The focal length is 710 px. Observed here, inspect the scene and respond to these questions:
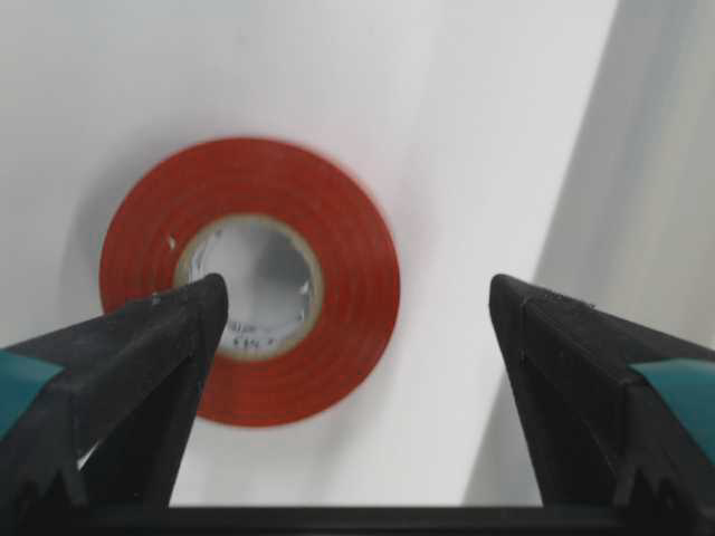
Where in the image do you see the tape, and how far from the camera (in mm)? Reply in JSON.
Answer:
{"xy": [249, 281], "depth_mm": 190}

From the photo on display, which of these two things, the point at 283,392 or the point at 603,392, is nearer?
the point at 603,392

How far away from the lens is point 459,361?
194 mm

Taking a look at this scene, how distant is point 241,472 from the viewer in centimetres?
20.1

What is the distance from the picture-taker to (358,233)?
0.168 m

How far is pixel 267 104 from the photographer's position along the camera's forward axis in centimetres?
18.3

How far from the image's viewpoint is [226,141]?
16.4 centimetres

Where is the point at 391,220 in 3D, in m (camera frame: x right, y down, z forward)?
(0.012, -0.011, 0.187)

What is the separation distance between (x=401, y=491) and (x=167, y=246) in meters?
0.095

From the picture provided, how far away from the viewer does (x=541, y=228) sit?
18.7 cm

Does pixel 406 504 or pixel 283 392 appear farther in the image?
pixel 406 504

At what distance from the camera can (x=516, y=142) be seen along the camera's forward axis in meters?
0.183

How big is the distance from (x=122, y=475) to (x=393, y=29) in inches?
4.82

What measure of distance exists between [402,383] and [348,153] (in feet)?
0.211

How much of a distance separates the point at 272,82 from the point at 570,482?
0.118 metres

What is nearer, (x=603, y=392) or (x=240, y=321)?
(x=603, y=392)

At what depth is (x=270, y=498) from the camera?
20.2cm

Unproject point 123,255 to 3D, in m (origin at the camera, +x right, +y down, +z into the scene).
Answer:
(-0.053, -0.002, 0.170)
